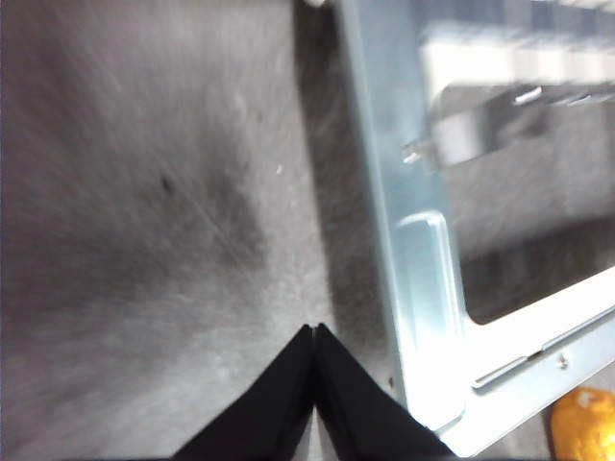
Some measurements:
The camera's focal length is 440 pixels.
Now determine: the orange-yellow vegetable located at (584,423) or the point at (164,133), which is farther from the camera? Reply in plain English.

Between the orange-yellow vegetable located at (584,423) and the point at (164,133), the greater distance from the camera belongs to the orange-yellow vegetable located at (584,423).

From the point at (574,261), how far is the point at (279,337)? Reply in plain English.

A string stretched from the point at (574,261) to the point at (279,337) would measure 198 mm.

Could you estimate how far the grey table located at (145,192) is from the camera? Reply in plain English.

The camera sees the grey table located at (145,192) at a depth of 134 mm.

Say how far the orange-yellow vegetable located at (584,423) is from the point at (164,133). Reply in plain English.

The distance from the orange-yellow vegetable located at (584,423) to the point at (164,133) is 249 mm.

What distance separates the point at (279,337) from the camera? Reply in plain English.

Looking through the camera, the point at (279,337) is about 157 mm away.

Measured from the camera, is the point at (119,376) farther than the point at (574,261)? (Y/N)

N

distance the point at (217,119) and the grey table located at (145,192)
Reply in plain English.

The segment joining the point at (217,119) and the grey table located at (145,192) has a length of 34 mm.

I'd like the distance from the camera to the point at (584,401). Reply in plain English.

The distance from the camera to the point at (584,401) is 236 mm.

